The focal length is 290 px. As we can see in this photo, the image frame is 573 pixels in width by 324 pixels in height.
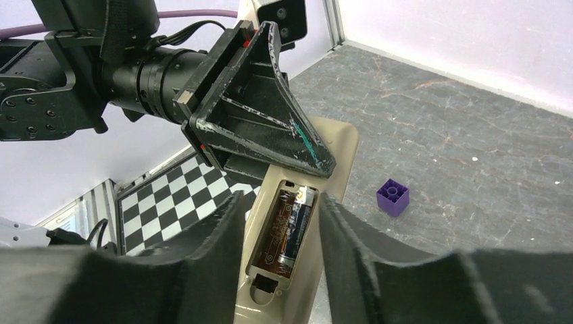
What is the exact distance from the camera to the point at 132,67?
0.711ft

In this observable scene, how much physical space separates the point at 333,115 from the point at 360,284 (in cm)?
57.4

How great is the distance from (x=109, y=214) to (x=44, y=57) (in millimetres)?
451

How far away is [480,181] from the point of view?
419 millimetres

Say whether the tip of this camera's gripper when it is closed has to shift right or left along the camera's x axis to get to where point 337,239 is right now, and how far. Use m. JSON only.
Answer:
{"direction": "right", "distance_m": 0.018}

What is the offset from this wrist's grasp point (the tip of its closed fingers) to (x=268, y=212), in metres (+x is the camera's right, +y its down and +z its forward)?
(-0.008, 0.011, 0.014)

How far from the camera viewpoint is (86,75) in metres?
0.22

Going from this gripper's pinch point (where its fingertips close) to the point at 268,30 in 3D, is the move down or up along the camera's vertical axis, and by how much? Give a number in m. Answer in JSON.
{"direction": "up", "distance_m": 0.111}

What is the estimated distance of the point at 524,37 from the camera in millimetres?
456

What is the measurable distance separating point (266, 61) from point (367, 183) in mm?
331

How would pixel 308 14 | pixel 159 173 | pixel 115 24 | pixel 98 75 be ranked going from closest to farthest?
pixel 115 24
pixel 98 75
pixel 159 173
pixel 308 14

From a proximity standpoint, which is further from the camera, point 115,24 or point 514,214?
point 514,214

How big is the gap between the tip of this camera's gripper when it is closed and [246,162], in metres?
0.06

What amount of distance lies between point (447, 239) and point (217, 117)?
1.152 feet

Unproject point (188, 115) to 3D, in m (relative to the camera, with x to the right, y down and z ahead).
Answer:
(-0.058, -0.029, 0.175)

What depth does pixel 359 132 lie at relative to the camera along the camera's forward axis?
1.828 feet

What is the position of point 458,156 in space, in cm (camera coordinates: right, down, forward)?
(27.3, -1.0, 45.6)

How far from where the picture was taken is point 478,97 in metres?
0.52

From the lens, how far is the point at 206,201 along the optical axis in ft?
1.75

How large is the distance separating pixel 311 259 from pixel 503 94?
1.793 ft

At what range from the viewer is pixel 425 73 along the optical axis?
611 mm

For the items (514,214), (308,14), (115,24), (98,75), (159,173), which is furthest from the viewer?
(308,14)

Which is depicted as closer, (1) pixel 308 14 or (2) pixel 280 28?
(2) pixel 280 28

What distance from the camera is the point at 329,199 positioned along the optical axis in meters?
0.13

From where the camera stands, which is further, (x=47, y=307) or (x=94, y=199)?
(x=94, y=199)

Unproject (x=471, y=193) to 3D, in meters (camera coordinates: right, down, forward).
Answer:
(0.265, 0.043, 0.412)

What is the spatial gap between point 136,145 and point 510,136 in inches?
29.86
